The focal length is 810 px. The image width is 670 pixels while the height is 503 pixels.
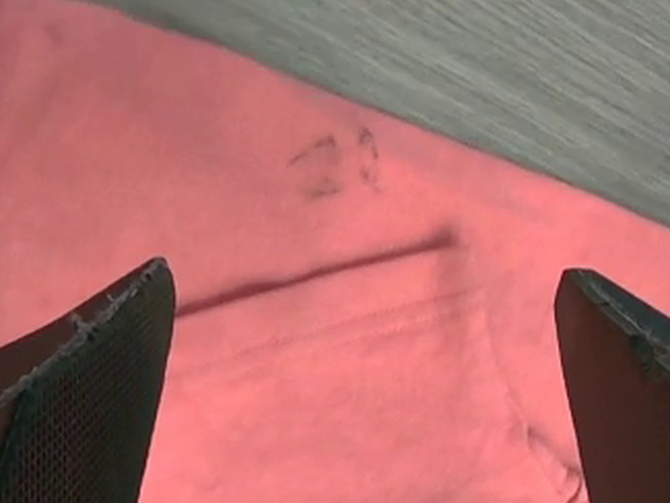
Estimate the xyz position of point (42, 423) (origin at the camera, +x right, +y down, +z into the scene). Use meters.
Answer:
(-0.032, 0.019, 0.094)

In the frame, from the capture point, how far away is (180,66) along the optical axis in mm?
225

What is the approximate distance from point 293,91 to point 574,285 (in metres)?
0.127

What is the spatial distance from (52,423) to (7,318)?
13.0 centimetres

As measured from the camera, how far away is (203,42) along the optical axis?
226mm

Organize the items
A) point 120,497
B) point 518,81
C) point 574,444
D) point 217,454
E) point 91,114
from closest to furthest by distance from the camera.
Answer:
point 120,497, point 91,114, point 217,454, point 518,81, point 574,444

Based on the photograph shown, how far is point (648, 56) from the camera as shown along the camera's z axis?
29.2cm

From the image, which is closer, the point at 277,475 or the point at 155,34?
the point at 155,34

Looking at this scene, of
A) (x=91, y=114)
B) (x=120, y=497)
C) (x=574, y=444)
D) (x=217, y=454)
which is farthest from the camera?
(x=574, y=444)

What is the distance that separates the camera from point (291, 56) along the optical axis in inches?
9.38

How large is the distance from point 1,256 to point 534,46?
0.590 ft

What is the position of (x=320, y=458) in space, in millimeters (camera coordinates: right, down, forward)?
(-4, 65, 262)

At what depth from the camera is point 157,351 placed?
0.141 meters

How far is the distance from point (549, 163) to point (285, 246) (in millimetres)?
103

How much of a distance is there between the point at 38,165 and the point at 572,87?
0.178 meters

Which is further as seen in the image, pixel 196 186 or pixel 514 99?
pixel 514 99

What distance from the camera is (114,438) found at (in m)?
0.119

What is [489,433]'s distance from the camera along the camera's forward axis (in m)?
0.288

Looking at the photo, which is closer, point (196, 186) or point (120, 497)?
point (120, 497)

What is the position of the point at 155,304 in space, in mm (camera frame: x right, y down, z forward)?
(-30, 9, 139)

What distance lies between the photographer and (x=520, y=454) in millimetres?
296

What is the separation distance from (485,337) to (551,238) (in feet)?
0.141

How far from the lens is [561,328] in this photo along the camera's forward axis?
145mm
